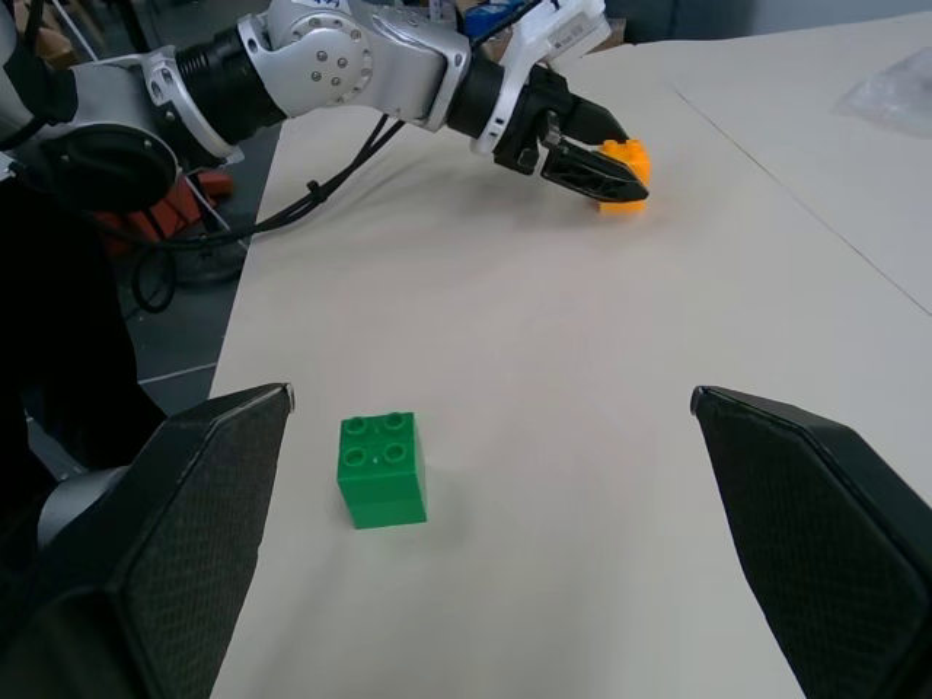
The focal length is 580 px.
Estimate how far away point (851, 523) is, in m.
0.063
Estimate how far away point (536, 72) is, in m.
0.357
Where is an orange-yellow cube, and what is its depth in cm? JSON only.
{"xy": [626, 158], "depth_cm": 38.5}
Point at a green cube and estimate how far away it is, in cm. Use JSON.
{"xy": [383, 469], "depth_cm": 21.9}
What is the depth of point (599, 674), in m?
0.190
